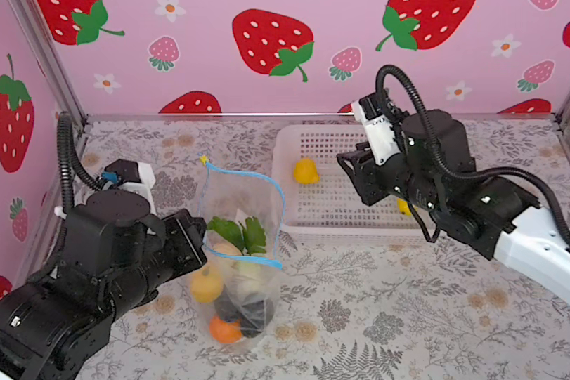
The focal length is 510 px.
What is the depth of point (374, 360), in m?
0.875
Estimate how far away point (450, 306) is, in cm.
93.7
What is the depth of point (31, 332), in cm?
41.6
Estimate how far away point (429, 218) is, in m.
1.063
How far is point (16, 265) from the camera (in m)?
1.033
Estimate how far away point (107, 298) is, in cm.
47.6
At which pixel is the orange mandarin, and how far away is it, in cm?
(225, 332), 85.2 cm
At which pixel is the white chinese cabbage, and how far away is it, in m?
(242, 280), 0.876 m
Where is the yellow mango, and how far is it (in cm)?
(205, 288), 85.1 cm
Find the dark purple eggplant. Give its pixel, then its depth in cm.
(252, 314), 80.5 cm
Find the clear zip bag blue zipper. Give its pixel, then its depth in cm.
(248, 215), 85.0 cm
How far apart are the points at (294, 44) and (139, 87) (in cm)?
38.3
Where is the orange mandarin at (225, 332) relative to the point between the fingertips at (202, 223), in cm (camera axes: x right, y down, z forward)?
0.5, 20.3, 18.5
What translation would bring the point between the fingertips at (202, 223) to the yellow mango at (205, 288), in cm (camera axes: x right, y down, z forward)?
-2.9, 12.9, 18.4
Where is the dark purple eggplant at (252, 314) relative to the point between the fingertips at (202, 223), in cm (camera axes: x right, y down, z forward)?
5.3, 15.8, 13.7
